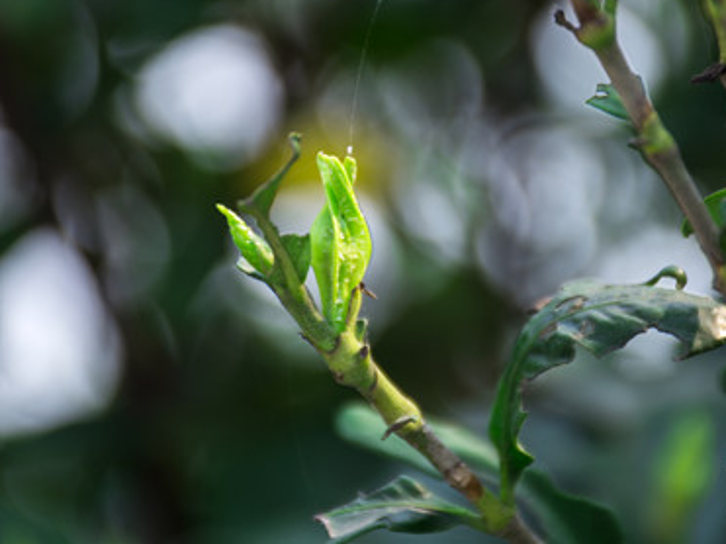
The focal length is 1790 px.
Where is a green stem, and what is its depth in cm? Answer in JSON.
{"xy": [419, 435], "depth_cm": 32.4}
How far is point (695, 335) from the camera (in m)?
0.323
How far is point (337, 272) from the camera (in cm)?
31.4
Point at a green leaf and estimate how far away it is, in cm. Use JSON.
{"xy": [599, 337], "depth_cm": 33.0}
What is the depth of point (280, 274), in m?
0.304
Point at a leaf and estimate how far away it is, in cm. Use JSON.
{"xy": [486, 464], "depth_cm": 42.2}
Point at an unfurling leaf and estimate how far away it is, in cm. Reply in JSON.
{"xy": [339, 243], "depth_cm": 31.6}
